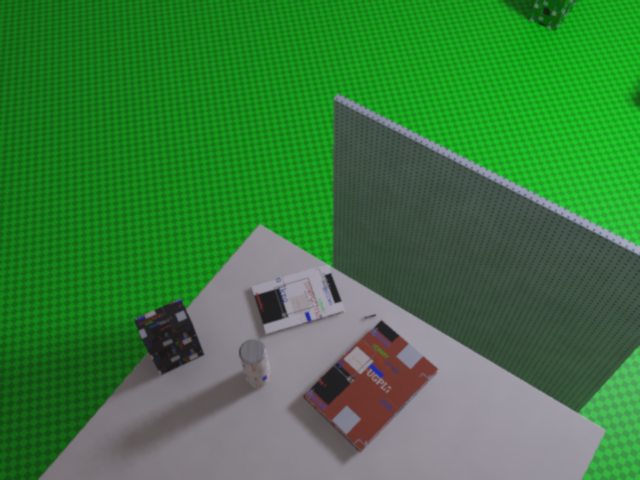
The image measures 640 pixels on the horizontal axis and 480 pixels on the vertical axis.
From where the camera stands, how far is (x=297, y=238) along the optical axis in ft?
8.862

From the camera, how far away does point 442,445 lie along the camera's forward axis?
56.99 inches

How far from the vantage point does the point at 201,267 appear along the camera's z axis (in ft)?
8.669

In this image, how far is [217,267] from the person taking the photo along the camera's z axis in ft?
8.666

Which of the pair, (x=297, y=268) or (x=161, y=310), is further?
(x=297, y=268)

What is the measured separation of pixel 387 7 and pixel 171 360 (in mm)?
2339

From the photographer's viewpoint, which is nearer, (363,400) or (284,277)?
(363,400)

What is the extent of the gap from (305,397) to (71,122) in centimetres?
197.5

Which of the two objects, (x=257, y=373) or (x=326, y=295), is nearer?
(x=257, y=373)

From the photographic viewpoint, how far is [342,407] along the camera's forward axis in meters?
1.468

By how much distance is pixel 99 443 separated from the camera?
57.39 inches

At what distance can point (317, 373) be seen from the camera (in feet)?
5.016

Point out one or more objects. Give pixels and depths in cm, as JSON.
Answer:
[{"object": "box", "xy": [169, 336], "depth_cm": 141.4}, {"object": "book", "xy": [297, 299], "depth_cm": 160.8}]

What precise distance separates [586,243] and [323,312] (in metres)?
0.593

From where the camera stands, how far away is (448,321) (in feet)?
7.389

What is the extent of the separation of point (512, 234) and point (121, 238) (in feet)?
5.058

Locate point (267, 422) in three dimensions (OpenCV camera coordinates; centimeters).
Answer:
(-10.6, 36.8, 147.6)

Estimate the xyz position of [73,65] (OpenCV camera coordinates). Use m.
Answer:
(-1.068, -0.756, 3.173)
